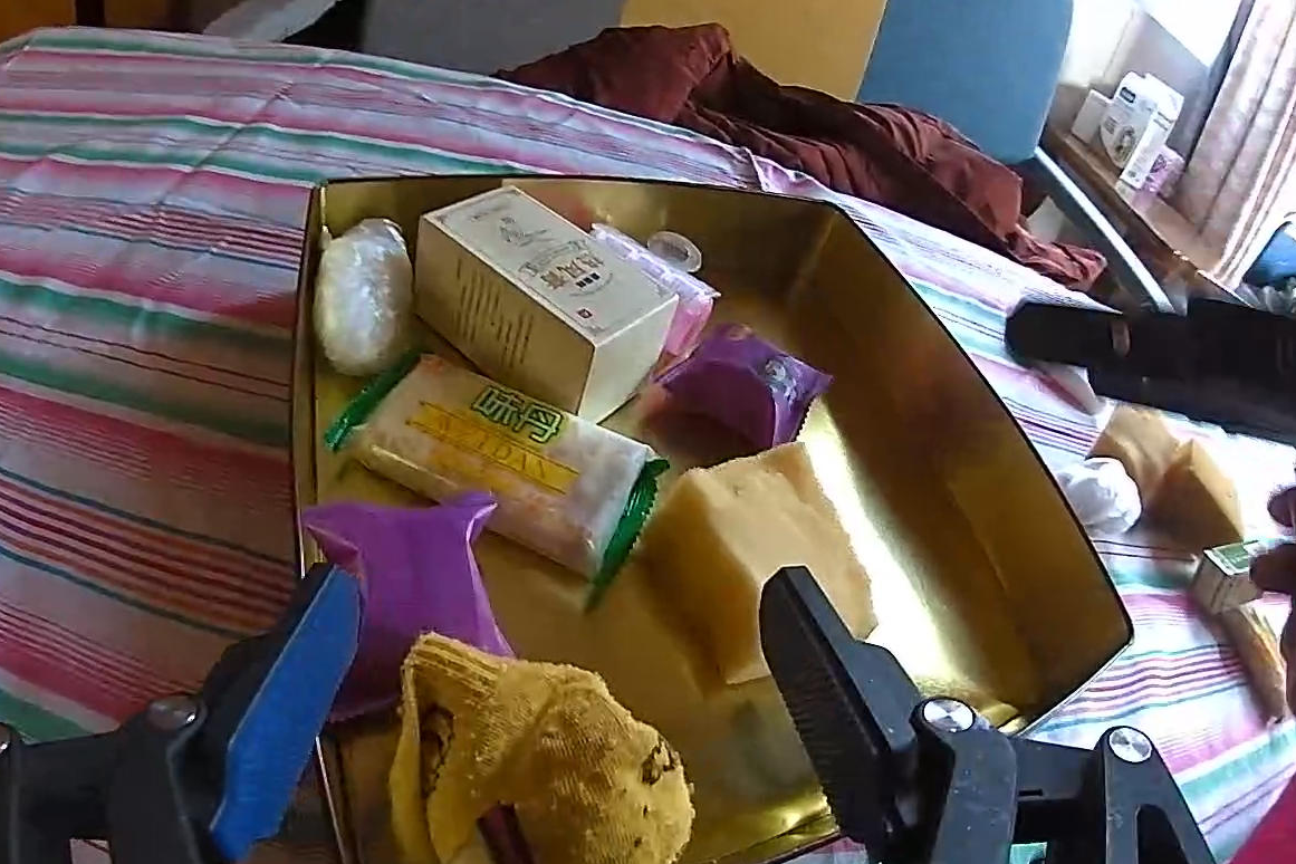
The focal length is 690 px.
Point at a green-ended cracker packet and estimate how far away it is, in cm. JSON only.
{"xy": [495, 462], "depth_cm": 22.4}
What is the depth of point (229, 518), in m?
0.215
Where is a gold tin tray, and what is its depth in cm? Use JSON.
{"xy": [986, 390], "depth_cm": 26.1}
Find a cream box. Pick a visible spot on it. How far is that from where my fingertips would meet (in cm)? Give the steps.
Where the fingertips would meet: at (554, 567), depth ≈ 13.1 cm
Cream box: at (545, 300), depth ≈ 24.2 cm
Forward = object depth − fingertip depth = 24.2 − 13.1 = 11.1 cm
Right of the fingertips ≈ -0.4 cm
Down from the fingertips ≈ -6.6 cm
Distance = √(forward² + right² + down²) = √(11.1² + (-0.4)² + (-6.6)²) = 12.9 cm
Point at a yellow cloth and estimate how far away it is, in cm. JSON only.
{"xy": [550, 769], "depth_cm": 12.8}
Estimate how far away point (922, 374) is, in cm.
29.8
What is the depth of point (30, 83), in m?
0.410
